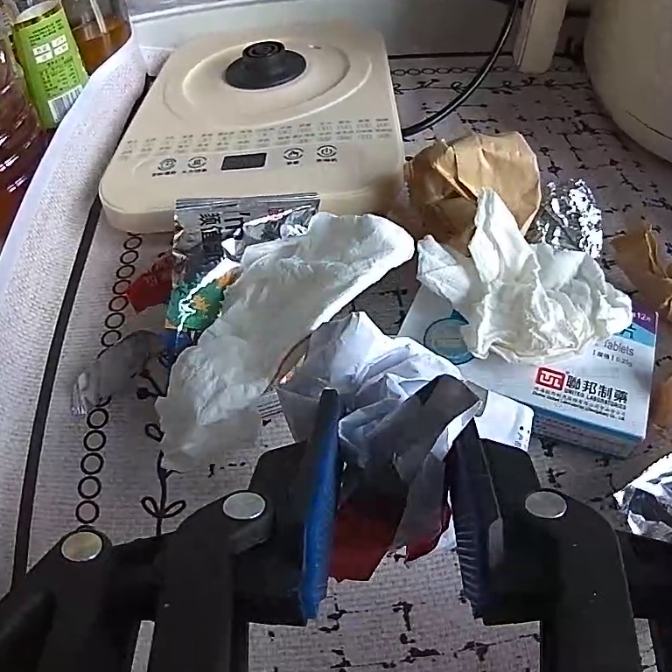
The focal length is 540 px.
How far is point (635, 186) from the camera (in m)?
0.308
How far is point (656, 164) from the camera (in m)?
0.329
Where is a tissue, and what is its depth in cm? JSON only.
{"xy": [533, 304], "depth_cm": 18.8}
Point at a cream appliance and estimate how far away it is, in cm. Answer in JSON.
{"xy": [290, 110], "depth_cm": 31.2}
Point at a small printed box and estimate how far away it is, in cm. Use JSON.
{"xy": [587, 398], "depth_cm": 18.8}
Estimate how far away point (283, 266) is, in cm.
18.3
